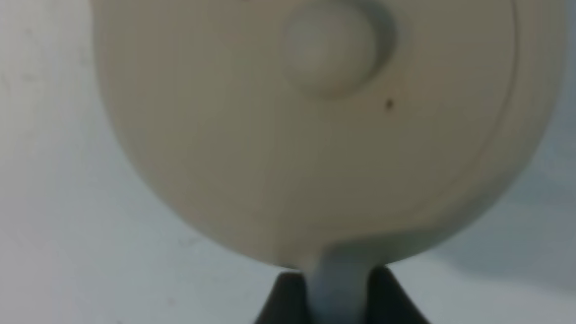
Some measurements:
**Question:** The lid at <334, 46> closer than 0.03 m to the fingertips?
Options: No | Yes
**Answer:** No

